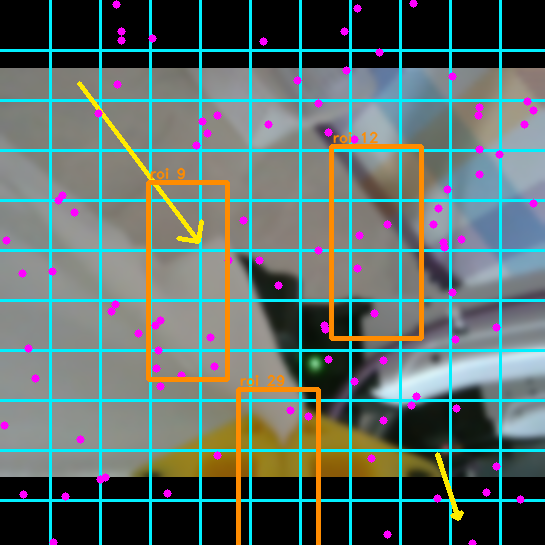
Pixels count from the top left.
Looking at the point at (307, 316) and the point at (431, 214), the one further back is the point at (431, 214).
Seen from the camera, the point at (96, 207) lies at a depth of 406 millimetres.
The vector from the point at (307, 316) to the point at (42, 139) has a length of 337 millimetres.
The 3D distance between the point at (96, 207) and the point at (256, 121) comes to 232 millimetres.
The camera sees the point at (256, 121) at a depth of 515 millimetres.
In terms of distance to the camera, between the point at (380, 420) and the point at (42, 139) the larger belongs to the point at (380, 420).
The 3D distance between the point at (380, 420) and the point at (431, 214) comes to 386 millimetres.
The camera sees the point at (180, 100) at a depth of 530 millimetres.
